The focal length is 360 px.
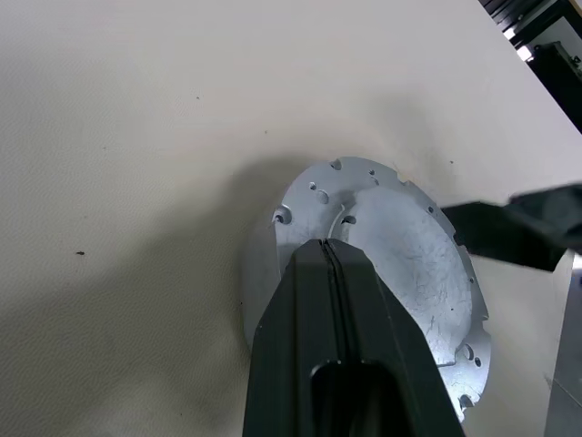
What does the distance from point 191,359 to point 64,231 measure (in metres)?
0.054

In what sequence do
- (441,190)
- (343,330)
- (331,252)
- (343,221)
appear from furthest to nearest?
(441,190) → (343,221) → (331,252) → (343,330)

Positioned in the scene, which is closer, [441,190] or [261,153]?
[261,153]

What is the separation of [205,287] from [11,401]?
56mm

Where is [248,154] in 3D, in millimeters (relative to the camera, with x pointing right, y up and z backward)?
(-18, 28, -153)

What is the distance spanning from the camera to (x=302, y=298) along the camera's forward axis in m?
0.065

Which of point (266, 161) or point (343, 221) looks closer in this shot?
point (343, 221)

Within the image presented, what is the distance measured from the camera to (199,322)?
0.375 feet

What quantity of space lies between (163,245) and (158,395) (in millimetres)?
45

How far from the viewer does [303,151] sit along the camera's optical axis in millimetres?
172

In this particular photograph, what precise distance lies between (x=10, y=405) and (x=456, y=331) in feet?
0.427

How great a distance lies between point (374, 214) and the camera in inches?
4.84

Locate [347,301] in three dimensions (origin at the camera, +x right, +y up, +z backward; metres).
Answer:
(0.011, -0.015, -0.065)

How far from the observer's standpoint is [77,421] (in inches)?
3.50

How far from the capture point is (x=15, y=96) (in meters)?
0.112

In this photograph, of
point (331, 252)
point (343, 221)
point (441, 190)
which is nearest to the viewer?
point (331, 252)

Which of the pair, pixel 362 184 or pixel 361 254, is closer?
pixel 361 254

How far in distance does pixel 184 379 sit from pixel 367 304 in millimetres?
69

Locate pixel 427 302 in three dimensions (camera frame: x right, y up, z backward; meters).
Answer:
(0.046, -0.028, -0.119)

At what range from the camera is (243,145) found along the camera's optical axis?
154mm

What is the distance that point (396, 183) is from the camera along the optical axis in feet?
0.463

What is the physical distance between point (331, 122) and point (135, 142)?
0.105 m

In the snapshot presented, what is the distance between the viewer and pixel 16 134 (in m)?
0.108
